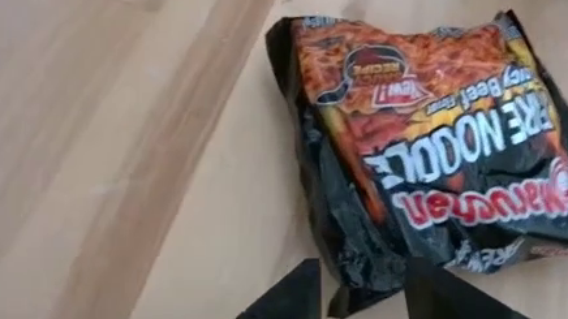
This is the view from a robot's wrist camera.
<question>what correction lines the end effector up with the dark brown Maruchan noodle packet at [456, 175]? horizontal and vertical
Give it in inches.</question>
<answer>Along its own axes, the gripper should go toward the dark brown Maruchan noodle packet at [456, 175] by 1.6 in right and 0.4 in up.</answer>
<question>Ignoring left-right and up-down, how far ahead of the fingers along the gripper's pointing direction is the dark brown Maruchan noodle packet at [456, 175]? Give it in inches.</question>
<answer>Along where the gripper points, the separation between its tips and the dark brown Maruchan noodle packet at [456, 175] is 2.2 in.</answer>
